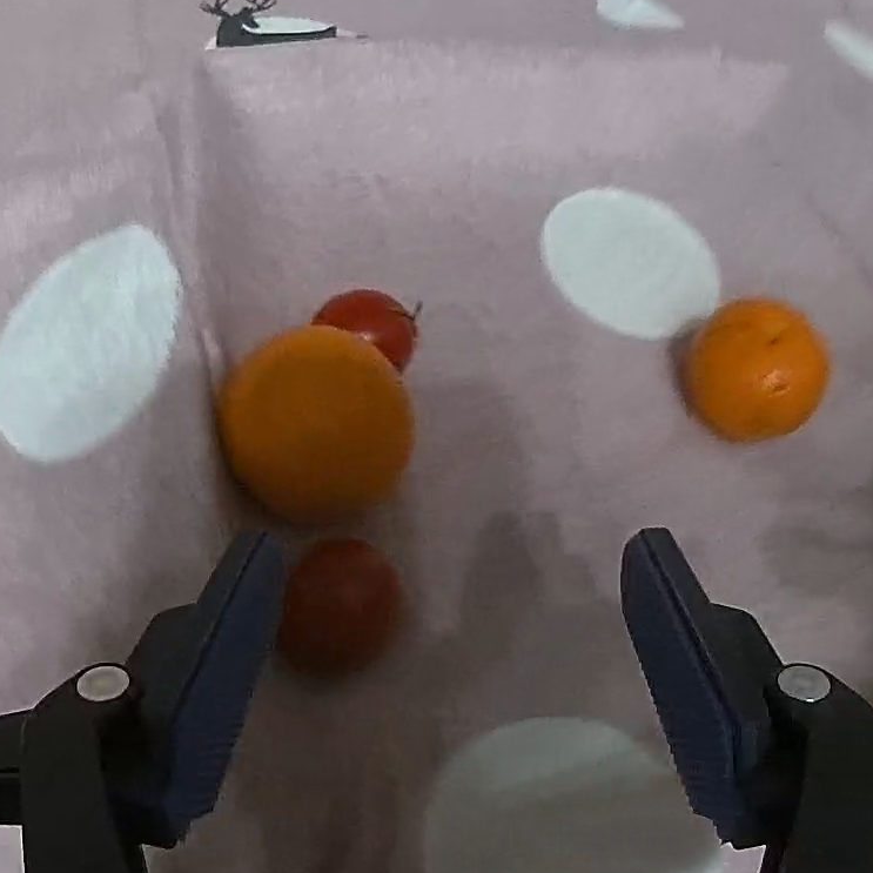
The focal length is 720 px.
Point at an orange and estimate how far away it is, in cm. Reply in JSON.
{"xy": [314, 413], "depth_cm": 15.0}
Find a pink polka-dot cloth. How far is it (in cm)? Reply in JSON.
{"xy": [118, 14], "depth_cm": 30.4}
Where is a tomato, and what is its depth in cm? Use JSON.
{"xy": [340, 619], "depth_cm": 14.3}
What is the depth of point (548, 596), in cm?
17.6
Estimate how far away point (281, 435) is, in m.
0.148
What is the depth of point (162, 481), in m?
0.149
